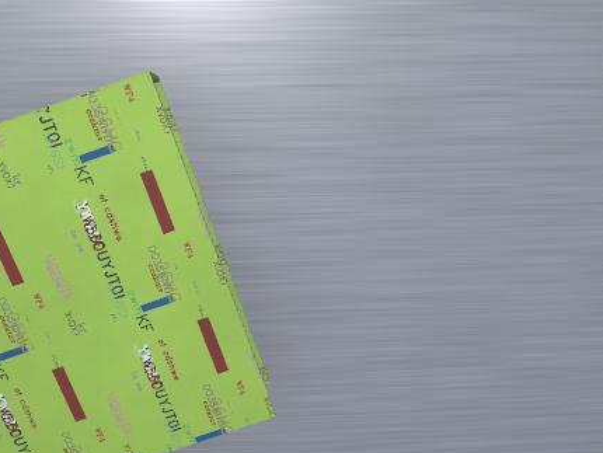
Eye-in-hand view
Question: For this image, is the camera closer to the surface at [42, 122] or not, when compared with the surface at [466, 171]? Write 1 for yes and 0 for no.
Answer: 1

Question: Can you estimate how far the surface at [70, 375] is from the surface at [62, 10], in centimetres? Just the number.
Answer: 12.8

Question: How far is the book at [13, 320] from me, looking through this camera, in centimetres? Just the number.
Answer: 18.4

